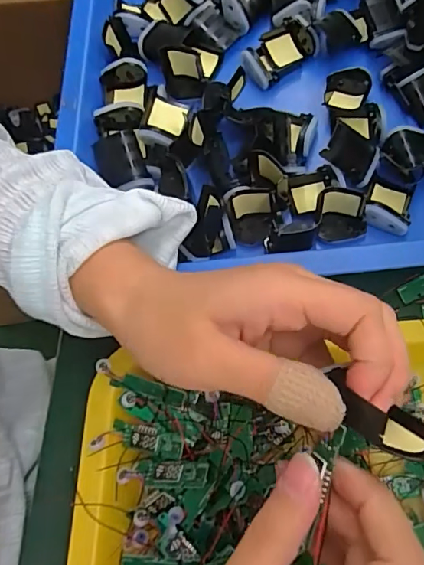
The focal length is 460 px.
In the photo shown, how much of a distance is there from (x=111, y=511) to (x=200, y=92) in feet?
0.960

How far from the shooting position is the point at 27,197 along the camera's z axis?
25.8 centimetres

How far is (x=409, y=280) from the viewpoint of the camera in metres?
0.299

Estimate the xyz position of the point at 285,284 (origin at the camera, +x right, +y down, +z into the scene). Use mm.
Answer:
(29, 0, 171)

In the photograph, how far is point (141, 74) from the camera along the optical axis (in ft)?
1.199

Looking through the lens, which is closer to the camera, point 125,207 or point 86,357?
point 125,207

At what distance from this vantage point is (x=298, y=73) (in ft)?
1.212

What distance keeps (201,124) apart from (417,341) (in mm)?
212

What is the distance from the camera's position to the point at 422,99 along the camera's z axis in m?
0.324

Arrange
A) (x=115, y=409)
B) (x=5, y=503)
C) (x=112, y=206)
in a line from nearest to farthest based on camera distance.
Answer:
1. (x=112, y=206)
2. (x=115, y=409)
3. (x=5, y=503)

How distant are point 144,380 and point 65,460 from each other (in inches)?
3.03

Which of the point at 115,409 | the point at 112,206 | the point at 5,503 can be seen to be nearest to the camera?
the point at 112,206

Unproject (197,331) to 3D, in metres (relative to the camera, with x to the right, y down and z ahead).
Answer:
(-0.003, 0.016, 0.178)

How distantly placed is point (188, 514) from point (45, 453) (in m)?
0.103

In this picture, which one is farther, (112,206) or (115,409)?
(115,409)

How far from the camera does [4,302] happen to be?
0.606 m

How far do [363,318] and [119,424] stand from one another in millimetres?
167

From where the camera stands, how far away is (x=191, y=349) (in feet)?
0.582

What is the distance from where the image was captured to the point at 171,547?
26.0 cm

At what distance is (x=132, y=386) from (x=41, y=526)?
0.095 metres

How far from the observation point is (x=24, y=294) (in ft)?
0.768

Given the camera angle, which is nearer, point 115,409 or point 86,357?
point 115,409

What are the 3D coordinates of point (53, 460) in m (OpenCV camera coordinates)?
(-0.087, 0.101, 0.311)
